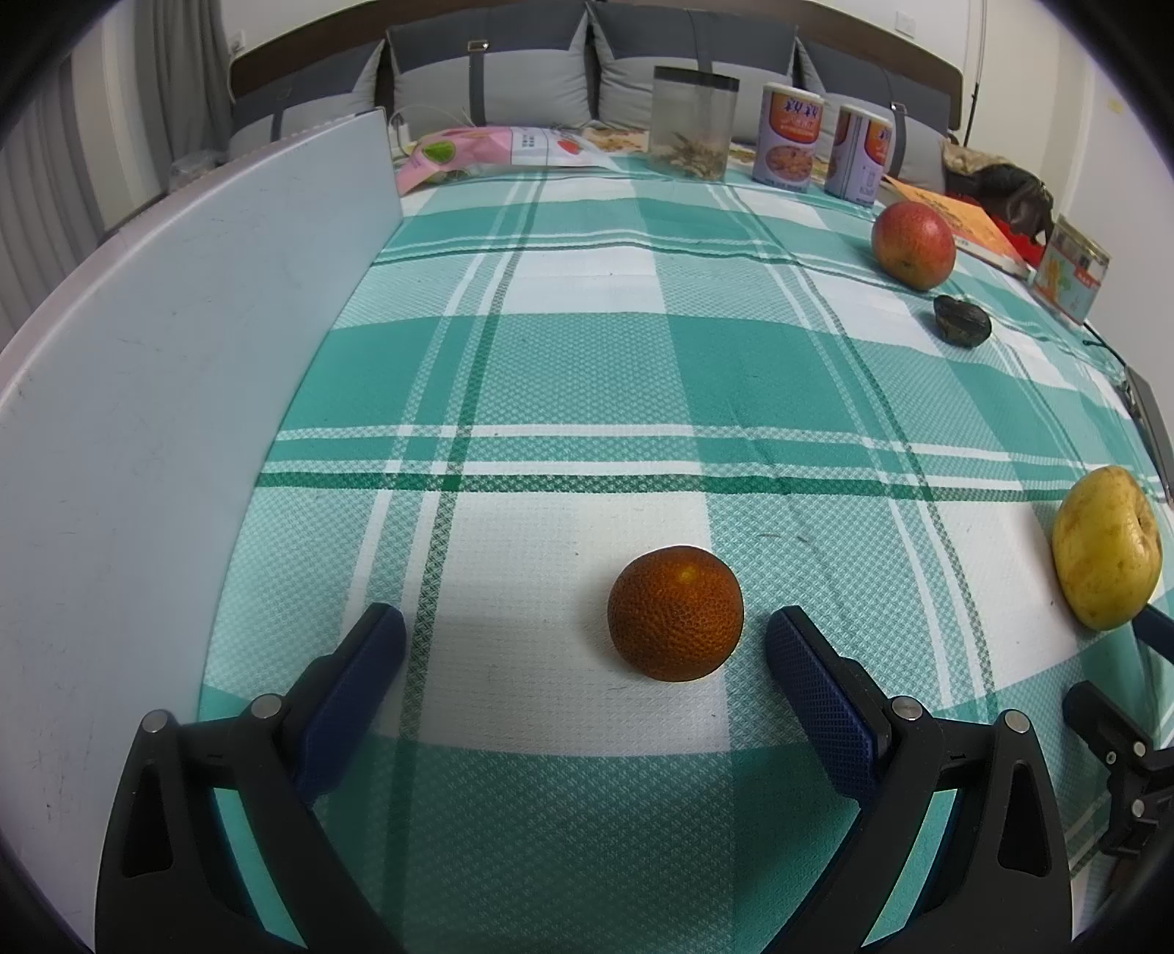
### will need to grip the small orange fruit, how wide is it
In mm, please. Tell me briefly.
Measured across, the small orange fruit comes to 30 millimeters.

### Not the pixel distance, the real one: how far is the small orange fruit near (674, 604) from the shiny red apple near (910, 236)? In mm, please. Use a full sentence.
The Euclidean distance from the small orange fruit near (674, 604) to the shiny red apple near (910, 236) measures 302 millimeters.

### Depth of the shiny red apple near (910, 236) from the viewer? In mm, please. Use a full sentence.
Measured from the camera, the shiny red apple near (910, 236) is 209 millimeters away.

